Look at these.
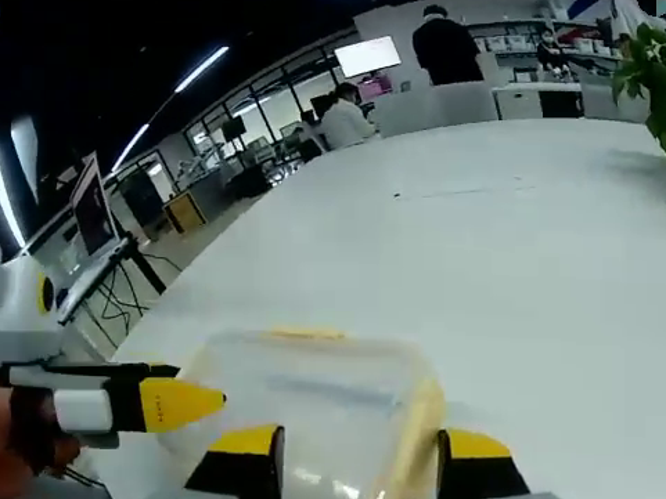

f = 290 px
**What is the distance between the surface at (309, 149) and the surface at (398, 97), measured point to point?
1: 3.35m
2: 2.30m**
1: 3.35m

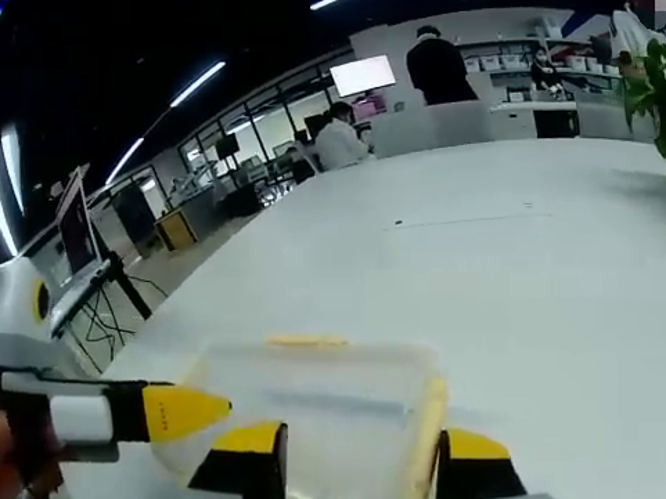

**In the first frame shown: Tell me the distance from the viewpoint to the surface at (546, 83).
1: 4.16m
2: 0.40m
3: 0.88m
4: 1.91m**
4: 1.91m

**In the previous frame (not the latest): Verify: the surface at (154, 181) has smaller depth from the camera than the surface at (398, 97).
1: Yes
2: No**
2: No

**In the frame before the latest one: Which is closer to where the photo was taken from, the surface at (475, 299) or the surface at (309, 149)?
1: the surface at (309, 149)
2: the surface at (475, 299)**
2: the surface at (475, 299)

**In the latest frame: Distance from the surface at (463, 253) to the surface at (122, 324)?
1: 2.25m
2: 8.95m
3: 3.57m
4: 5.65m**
3: 3.57m

